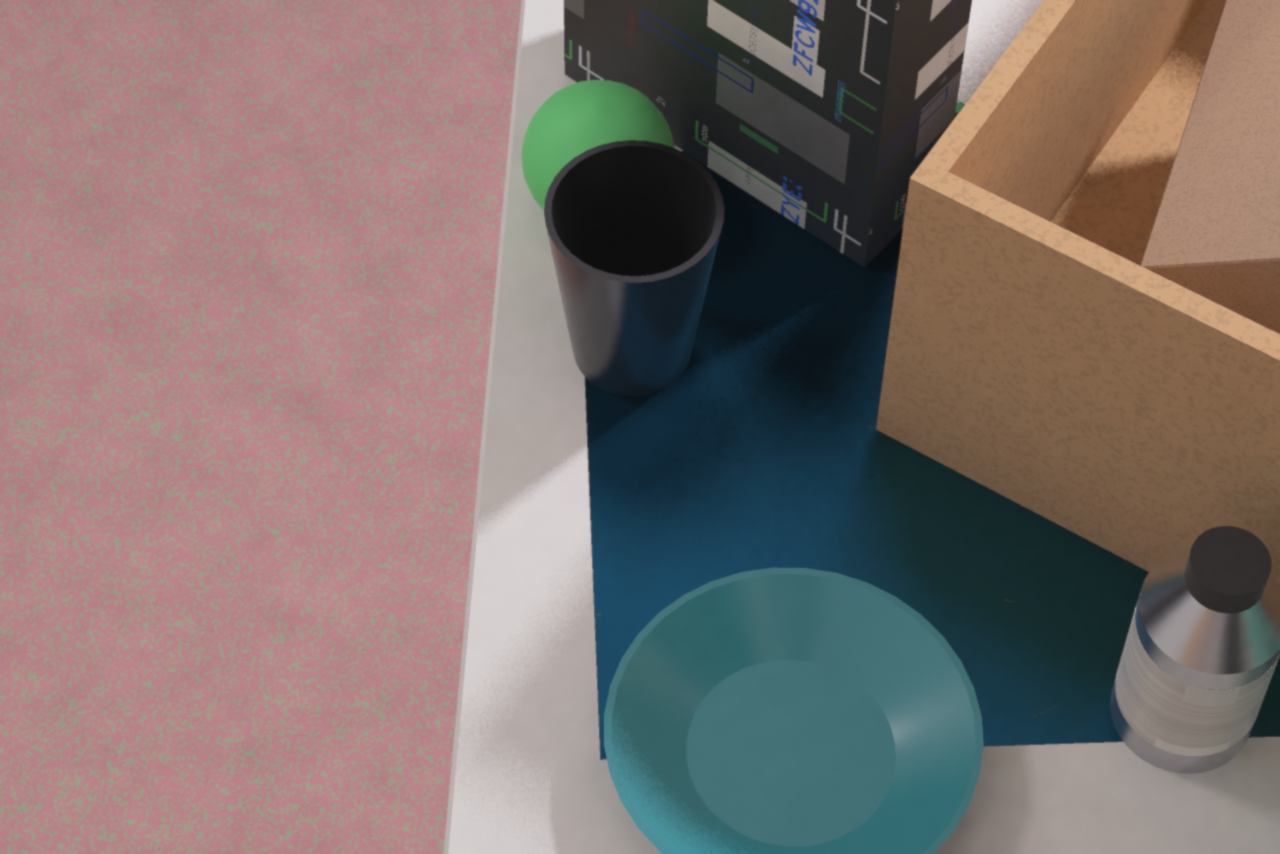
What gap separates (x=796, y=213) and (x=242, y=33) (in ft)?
4.56

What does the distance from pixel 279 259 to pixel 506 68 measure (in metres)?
0.28

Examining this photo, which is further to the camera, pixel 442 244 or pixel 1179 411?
pixel 442 244

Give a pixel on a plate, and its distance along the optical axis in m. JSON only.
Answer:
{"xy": [792, 721], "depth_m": 1.211}

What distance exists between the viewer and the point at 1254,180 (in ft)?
3.90

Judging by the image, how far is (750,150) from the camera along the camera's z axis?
1338mm

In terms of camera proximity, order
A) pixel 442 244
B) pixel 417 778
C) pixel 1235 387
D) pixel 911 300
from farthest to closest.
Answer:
pixel 442 244, pixel 417 778, pixel 911 300, pixel 1235 387

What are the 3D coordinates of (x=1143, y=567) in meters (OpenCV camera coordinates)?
(0.206, 0.058, 1.256)

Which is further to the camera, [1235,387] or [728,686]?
[728,686]

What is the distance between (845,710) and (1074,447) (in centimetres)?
13.9

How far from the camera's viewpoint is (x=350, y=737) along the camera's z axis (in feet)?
7.46

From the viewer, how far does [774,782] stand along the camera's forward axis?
1196 mm

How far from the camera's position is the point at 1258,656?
3.738 feet

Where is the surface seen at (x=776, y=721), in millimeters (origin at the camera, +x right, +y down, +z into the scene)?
(54, 116, 1211)

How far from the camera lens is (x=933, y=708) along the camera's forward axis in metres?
1.21

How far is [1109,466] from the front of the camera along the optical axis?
121.7 cm

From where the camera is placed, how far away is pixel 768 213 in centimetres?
135.7

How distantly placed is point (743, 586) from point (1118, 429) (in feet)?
0.53
